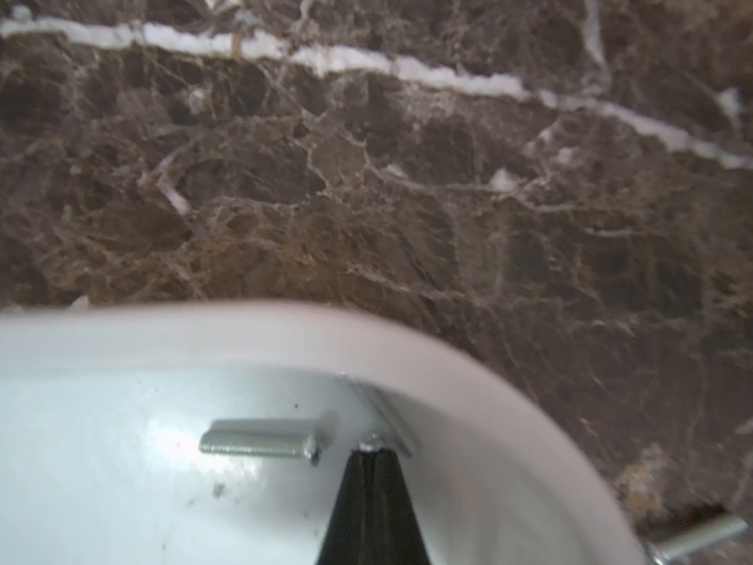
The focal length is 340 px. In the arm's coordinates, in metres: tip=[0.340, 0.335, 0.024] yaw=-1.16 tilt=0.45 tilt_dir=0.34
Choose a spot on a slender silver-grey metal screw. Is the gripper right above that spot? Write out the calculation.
Slender silver-grey metal screw: at (724, 527)
Going straight down, the gripper lands at: (366, 458)
Gap right in the image: about 0.112 m
Gap up in the image: about -0.021 m
Image right, in the arm's axes = (cos(yaw), sin(yaw)) = (cos(-1.16), sin(-1.16)) = (0.399, -0.917)
Image up, in the arm's axes = (-sin(yaw), cos(yaw)) = (0.917, 0.399)
Move = gap right * image right + gap up * image up = 0.112 * (0.399, -0.917) + (-0.021) * (0.917, 0.399) = (0.025, -0.111) m
Target = tip + move = (0.340, 0.335) + (0.025, -0.111) = (0.365, 0.224) m
Distance to move = sqrt(0.025^2 + (-0.111)^2) = 0.114 m
Lined up (within 0.02 m)? 0.114 >= 0.02, so no
